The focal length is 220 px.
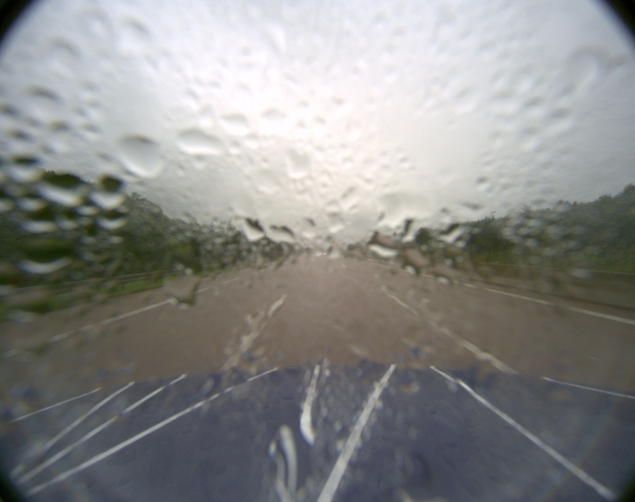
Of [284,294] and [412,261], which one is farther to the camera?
[412,261]

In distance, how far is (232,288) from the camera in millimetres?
10603

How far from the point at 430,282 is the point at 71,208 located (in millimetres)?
36512

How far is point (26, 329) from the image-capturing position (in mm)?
5442

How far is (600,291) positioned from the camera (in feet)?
18.4

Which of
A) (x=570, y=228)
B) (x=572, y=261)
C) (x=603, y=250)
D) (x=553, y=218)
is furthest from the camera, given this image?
(x=553, y=218)

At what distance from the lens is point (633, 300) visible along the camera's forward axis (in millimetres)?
4963

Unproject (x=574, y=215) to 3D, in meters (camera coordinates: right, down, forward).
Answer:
(55.48, -8.17, 48.45)

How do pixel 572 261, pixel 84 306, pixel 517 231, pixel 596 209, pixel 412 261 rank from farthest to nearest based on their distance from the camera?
pixel 517 231
pixel 596 209
pixel 412 261
pixel 84 306
pixel 572 261

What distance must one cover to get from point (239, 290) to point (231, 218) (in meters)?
57.2

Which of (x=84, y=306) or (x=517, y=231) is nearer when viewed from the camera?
(x=84, y=306)

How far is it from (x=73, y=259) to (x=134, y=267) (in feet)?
18.0

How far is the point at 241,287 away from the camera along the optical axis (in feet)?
36.3

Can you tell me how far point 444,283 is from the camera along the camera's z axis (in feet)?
34.5

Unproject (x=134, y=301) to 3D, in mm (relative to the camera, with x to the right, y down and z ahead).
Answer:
(-6932, 1808, 8411)

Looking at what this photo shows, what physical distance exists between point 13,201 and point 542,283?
39104 mm

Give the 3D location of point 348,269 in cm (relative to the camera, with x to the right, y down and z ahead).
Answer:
(253, 136, 1864)

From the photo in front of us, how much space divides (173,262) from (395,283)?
124 ft

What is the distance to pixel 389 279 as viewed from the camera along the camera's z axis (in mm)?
12215

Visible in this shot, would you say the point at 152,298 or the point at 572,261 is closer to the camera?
the point at 572,261

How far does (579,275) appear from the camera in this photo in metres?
6.25

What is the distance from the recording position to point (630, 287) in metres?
5.04

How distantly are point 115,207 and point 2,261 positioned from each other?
39.4ft
